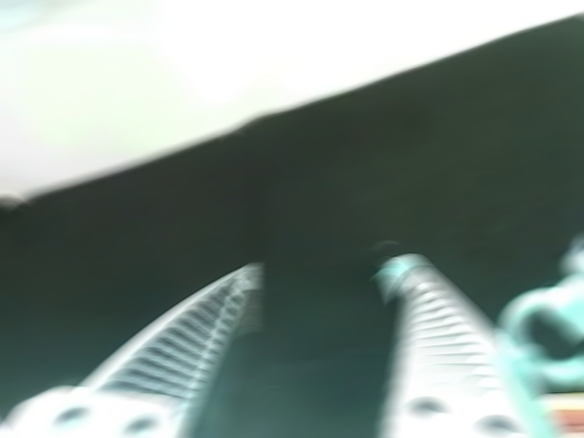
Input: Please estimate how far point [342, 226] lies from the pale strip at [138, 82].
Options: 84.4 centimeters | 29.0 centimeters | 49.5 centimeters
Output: 29.0 centimeters
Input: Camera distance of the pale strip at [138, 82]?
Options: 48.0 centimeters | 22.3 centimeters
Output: 48.0 centimeters
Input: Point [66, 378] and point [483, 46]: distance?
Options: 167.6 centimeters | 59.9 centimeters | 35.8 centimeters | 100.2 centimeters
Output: 59.9 centimeters
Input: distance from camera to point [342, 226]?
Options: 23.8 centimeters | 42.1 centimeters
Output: 42.1 centimeters
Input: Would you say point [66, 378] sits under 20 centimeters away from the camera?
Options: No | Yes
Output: No
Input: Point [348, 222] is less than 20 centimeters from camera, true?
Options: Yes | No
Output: No
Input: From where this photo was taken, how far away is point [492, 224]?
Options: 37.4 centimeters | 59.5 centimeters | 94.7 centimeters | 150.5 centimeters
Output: 37.4 centimeters
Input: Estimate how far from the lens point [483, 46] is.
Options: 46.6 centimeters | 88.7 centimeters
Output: 46.6 centimeters
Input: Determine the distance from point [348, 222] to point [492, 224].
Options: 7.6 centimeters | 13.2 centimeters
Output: 13.2 centimeters
